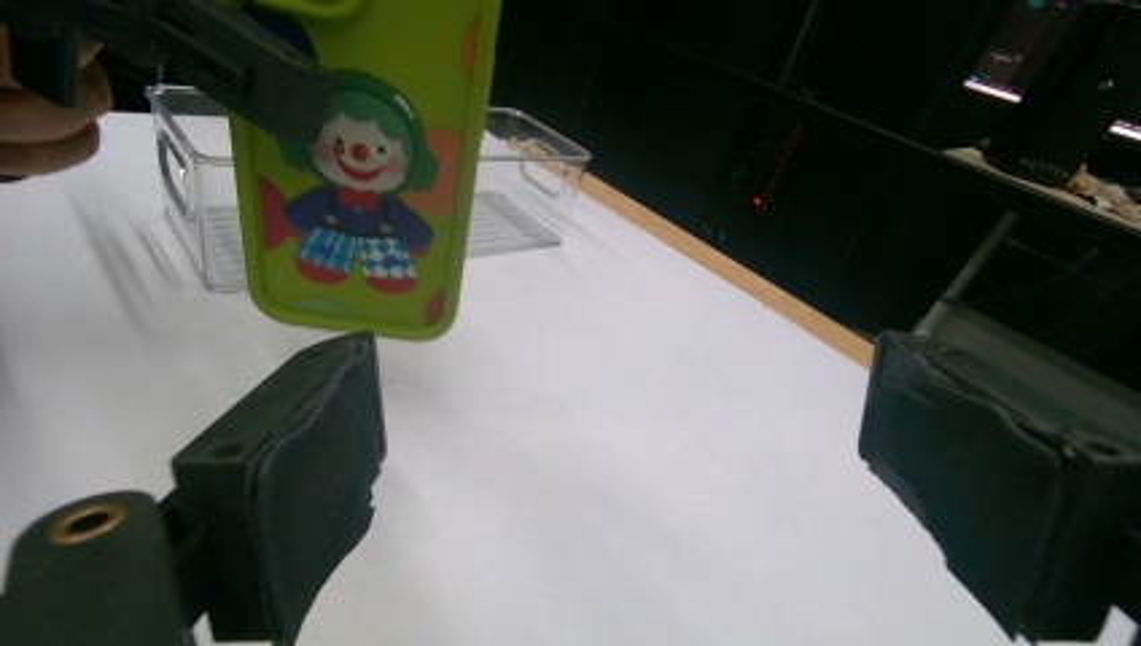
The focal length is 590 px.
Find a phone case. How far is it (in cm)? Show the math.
Pixel: (353, 197)
Edges: (235, 144), (475, 172)
Apparent size = √((475 - 235)² + (172 - 144)²) = 242 px
Real size ≈ 7.4 cm
Depth = focal length · real size / apparent size = 590 · 7.4 / 242 = 18.0 cm
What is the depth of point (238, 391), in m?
0.25
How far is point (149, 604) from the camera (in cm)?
4.5
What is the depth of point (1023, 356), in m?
1.43
